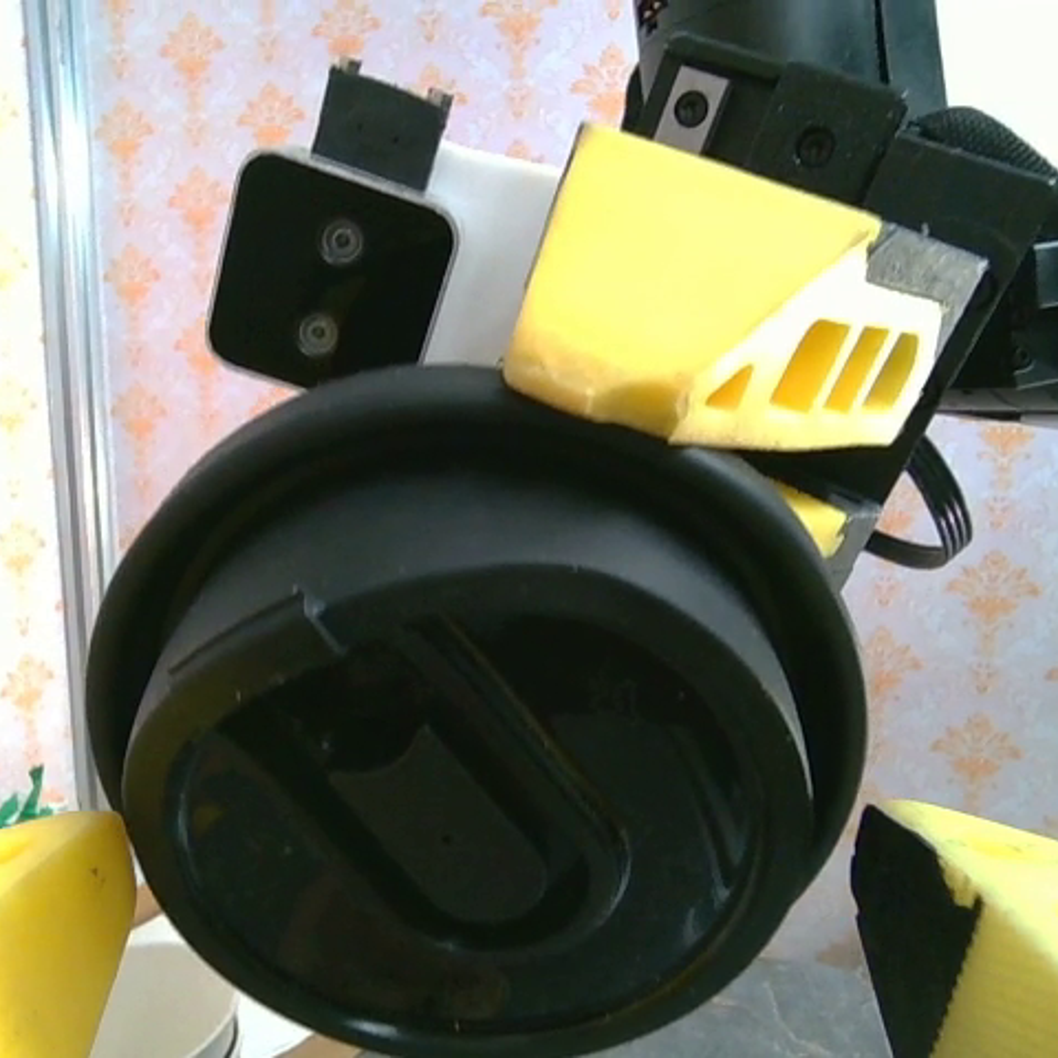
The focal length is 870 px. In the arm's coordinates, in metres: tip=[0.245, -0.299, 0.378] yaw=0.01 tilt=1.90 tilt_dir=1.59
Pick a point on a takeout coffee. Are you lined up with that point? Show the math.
Takeout coffee: pixel (466, 761)
Spot straight below the gripper: (486, 984)
Gap right in the picture ≈ -0.002 m
Gap up in the picture ≈ -0.013 m, after correcting for the viewing angle (in raw pixels, the point is above the landing spot)
Picture right, in the arm's axes = (cos(yaw), sin(yaw)) = (cos(0.01), sin(0.01)) = (1.000, 0.010)
Picture up, in the arm's axes = (-sin(yaw), cos(yaw)) = (-0.010, 1.000)
Move = gap right × picture right + gap up × picture up = -0.002 × (1.000, 0.010) + (-0.013) × (-0.010, 1.000) = (-0.002, -0.013) m
New position = tip + move = (0.245, -0.299) + (-0.002, -0.013) = (0.243, -0.312) m
Length of the move = √((-0.002)² + (-0.013)²) = 0.013 m
Lined up (within 0.02 m)? 0.013 < 0.02, so yes
